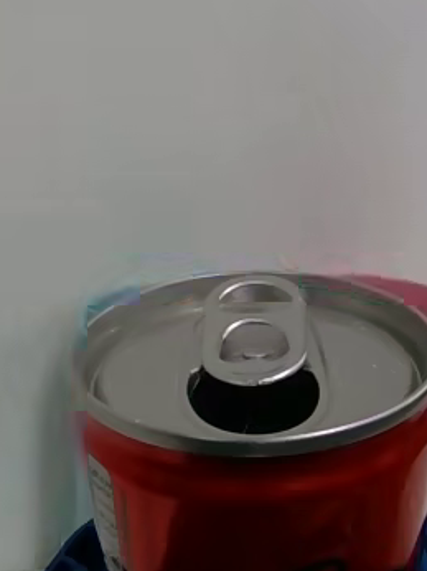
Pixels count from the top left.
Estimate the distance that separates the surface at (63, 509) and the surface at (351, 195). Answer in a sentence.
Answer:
The segment joining the surface at (63, 509) and the surface at (351, 195) has a length of 33.4 cm.
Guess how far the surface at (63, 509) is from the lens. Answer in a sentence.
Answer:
The z-distance from the camera to the surface at (63, 509) is 48.1 cm.
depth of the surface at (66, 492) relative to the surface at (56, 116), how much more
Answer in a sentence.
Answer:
The surface at (66, 492) sits deeper in the scene than the surface at (56, 116), by 7.8 cm.
